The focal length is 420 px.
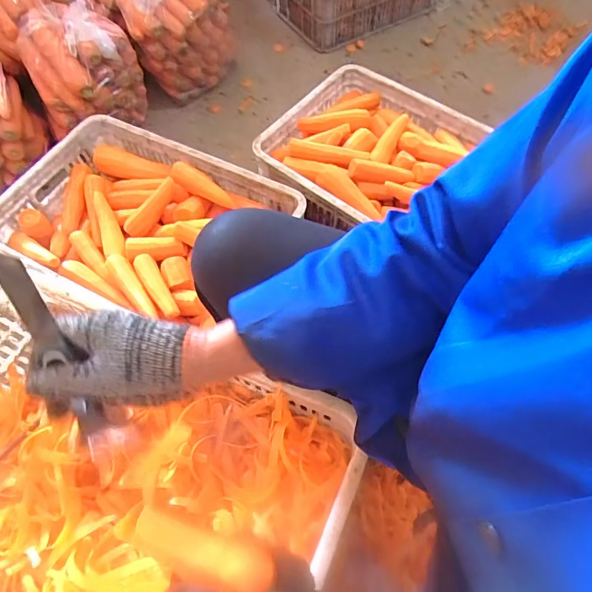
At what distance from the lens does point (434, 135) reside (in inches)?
34.36

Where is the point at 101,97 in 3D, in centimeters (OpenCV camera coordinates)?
(-51.9, -52.8, 114.9)

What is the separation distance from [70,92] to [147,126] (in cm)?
25.5

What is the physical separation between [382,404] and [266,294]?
152 mm

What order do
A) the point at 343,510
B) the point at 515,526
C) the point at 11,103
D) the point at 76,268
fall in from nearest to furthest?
the point at 515,526 < the point at 343,510 < the point at 76,268 < the point at 11,103

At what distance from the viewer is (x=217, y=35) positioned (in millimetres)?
1321

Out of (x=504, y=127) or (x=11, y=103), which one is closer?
(x=504, y=127)

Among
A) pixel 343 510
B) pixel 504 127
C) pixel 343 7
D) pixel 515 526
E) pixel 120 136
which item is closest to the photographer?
pixel 515 526

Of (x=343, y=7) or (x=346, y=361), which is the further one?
(x=343, y=7)

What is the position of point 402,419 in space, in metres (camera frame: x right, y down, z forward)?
(0.099, 0.115, 0.381)

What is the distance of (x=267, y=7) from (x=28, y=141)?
115.6 centimetres

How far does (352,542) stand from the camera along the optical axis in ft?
2.151

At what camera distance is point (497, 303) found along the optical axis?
247mm

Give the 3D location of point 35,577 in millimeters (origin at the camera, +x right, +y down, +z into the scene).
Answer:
(-332, 360, 530)

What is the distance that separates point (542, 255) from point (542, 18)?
1.792 m

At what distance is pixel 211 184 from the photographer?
0.823 metres

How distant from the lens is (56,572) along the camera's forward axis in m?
0.525

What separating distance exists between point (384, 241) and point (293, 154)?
0.547 m

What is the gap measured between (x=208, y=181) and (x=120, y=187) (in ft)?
0.703

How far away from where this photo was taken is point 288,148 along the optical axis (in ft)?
2.751

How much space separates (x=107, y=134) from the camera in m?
0.940

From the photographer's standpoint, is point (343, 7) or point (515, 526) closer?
point (515, 526)

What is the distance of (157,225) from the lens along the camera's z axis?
2.787ft
